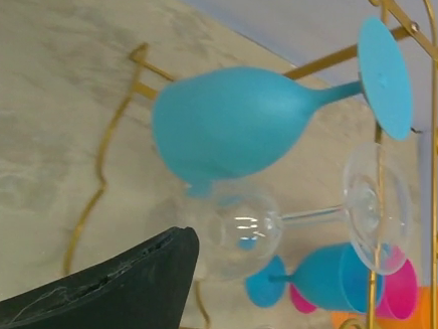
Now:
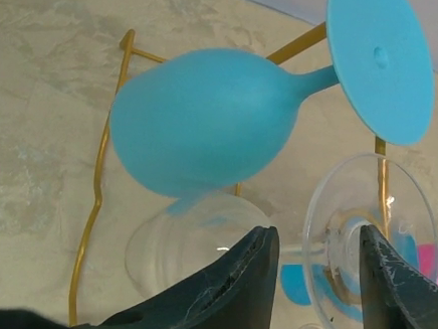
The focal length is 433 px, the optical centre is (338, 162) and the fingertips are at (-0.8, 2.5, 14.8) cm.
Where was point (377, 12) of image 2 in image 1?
[383, 50]
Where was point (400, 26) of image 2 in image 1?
[394, 62]
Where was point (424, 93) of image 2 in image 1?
[407, 110]
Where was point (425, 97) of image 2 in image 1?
[407, 113]
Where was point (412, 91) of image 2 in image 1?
[400, 105]
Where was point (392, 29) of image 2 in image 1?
[390, 63]
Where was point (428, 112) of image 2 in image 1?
[409, 122]
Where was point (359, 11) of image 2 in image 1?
[374, 48]
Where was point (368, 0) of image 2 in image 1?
[377, 40]
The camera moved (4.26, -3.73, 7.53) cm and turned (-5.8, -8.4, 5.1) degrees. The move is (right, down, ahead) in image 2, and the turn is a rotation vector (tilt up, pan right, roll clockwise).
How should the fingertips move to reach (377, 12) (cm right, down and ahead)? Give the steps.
Match in image 1: (383, 50)
Lens distortion: small
Without the rotation = (383, 50) rotated by (5.8, 8.4, -5.1) degrees = (438, -8)
Parallax in x = 438 − 377 = 61 px
Pixels from centre = 438 − 338 = 100 px
Depth = (focal length × move right − pixels from centre × move ahead) / parallax = (433 × 4.26 − 100 × 7.53) / 61 = (1844.58 − 753) / 61 = 1091.58 / 61 = 17.9 cm
Right of the camera = (x − centre x) × depth / focal length = (377 − 338) × 17.9 / 433 = 1.6 cm
Down from the camera = (y − centre y) × depth / focal length = (12 − 162) × 17.9 / 433 = -6.2 cm
Offset = (right, down, depth) − fingertips = (1.6, -6.2, 17.9) − (-0.8, 2.5, 14.8) = (2.4, -8.7, 3.1) cm
Is that point where the fingertips would close? no
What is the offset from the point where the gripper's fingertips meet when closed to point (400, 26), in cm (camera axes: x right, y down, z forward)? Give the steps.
Match in image 1: (394, 62)
Lens distortion: small
Without the rotation = (394, 62) rotated by (5.8, 8.4, -5.1) degrees = (451, 3)
Parallax in x = 451 − 400 = 51 px
Pixels from centre = 451 − 338 = 113 px
Depth = (focal length × move right − pixels from centre × move ahead) / parallax = (433 × 4.26 − 113 × 7.53) / 51 = (1844.58 − 850.89) / 51 = 993.69 / 51 = 19.5 cm
Right of the camera = (x − centre x) × depth / focal length = (400 − 338) × 19.5 / 433 = 2.8 cm
Down from the camera = (y − centre y) × depth / focal length = (26 − 162) × 19.5 / 433 = -6.1 cm
Offset = (right, down, depth) − fingertips = (2.8, -6.1, 19.5) − (-0.8, 2.5, 14.8) = (3.6, -8.6, 4.7) cm
Is that point where the fingertips would close? no
